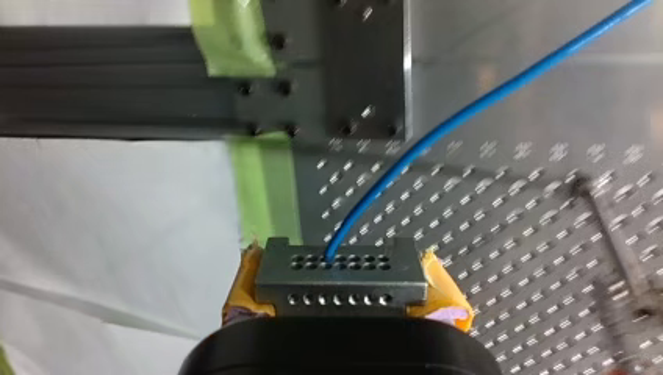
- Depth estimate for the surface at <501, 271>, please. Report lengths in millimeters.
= 328
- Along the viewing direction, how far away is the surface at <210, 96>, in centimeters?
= 34.5
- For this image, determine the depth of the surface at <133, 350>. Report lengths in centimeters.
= 50.1
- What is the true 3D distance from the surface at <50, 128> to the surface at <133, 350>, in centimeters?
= 24.2
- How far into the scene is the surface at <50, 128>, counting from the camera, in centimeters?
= 40.9
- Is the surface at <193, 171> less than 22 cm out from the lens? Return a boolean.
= false
